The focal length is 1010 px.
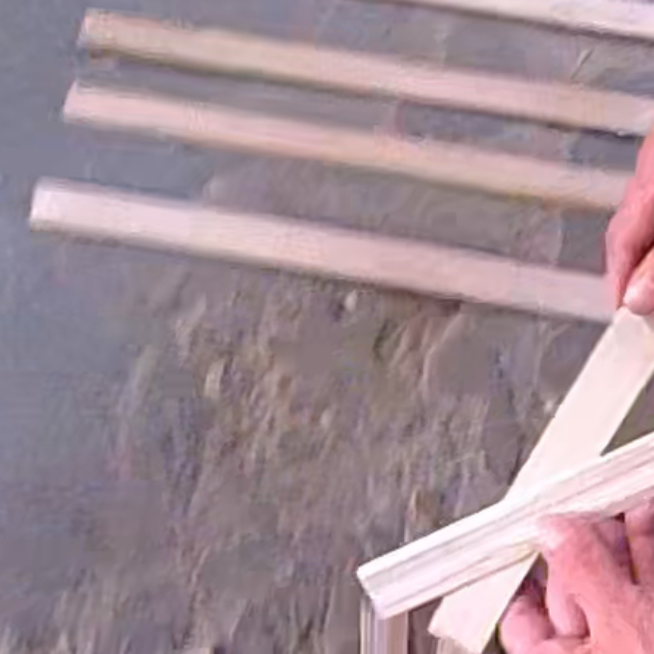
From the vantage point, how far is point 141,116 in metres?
0.587

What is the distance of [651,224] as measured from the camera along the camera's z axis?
0.376 metres

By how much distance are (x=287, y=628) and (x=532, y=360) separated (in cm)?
18.4

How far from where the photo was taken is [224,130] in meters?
0.578

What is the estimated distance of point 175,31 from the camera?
59.4cm

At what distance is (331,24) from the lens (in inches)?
22.70

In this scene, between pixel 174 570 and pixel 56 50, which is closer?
pixel 174 570

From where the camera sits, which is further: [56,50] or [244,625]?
[56,50]

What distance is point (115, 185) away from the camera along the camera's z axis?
1.925 ft

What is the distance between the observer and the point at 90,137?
23.24 inches

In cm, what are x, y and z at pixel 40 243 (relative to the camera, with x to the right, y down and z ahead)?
(-15.3, -4.7, 58.7)

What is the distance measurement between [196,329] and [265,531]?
0.115 metres

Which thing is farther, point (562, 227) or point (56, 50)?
point (56, 50)

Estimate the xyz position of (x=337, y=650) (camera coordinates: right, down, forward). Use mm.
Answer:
(7, 160, 510)

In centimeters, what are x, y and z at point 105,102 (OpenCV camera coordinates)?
(-12.1, -12.7, 59.2)

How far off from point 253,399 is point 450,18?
24.0cm

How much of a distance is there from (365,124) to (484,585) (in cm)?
27.0

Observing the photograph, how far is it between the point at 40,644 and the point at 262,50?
1.107ft

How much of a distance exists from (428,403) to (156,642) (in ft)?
0.596

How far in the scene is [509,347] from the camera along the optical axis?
0.530 metres

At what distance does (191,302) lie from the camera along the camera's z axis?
56.8 cm
